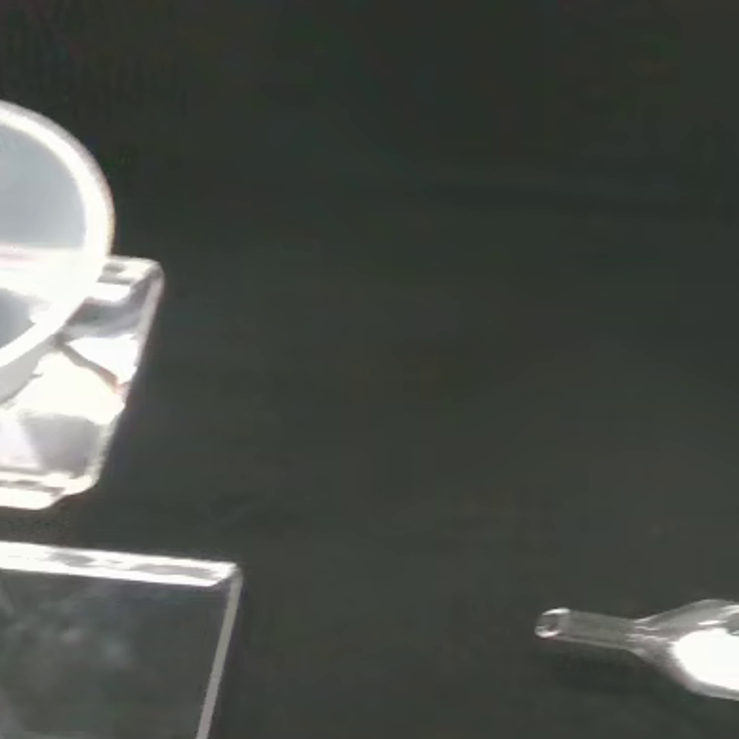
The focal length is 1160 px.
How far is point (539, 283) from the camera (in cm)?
56.0
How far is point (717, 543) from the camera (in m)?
0.47
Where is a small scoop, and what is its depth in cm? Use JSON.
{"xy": [697, 648], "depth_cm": 43.6}
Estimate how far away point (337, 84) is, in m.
0.65
